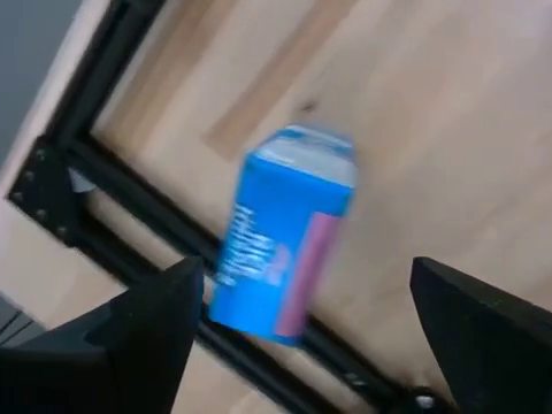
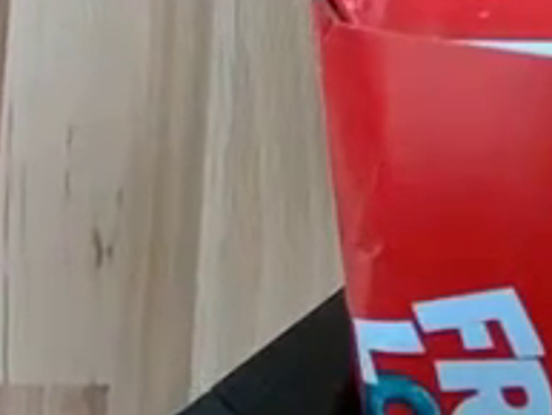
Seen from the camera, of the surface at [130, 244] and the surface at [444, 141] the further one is the surface at [130, 244].
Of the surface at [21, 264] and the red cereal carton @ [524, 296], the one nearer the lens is the red cereal carton @ [524, 296].
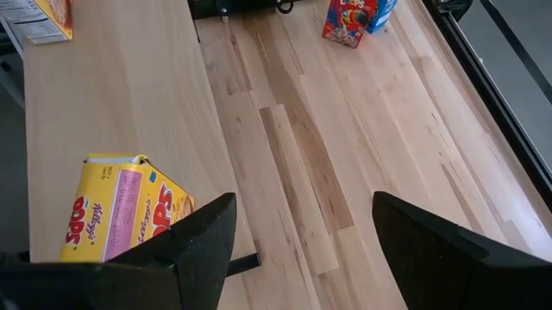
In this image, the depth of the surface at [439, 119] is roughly fifty centimetres.
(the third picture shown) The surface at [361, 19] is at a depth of forty-eight centimetres.
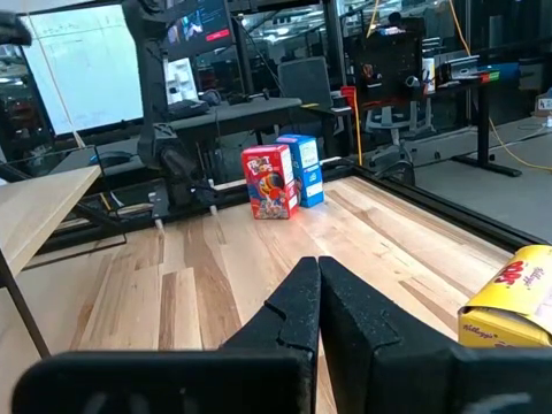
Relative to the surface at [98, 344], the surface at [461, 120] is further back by three hundred thirty-five centimetres.
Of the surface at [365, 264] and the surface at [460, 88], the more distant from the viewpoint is the surface at [460, 88].
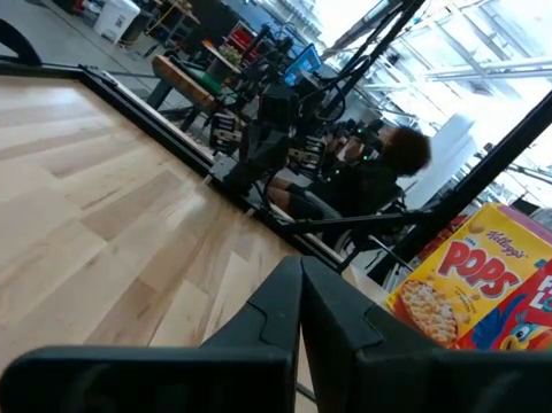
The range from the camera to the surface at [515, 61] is four hundred ten centimetres.
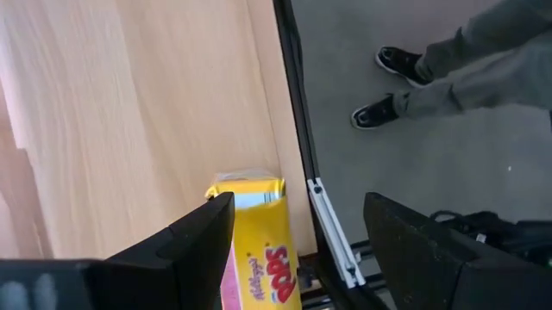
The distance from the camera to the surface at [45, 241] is thirty-six centimetres.
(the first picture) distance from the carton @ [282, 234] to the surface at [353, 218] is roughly fourteen centimetres
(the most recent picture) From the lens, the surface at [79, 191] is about twenty-three centimetres away.
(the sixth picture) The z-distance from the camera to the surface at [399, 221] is eight centimetres.
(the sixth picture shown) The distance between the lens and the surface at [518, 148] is one hundred forty-four centimetres.
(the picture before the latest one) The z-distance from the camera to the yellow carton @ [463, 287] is twenty-nine centimetres.
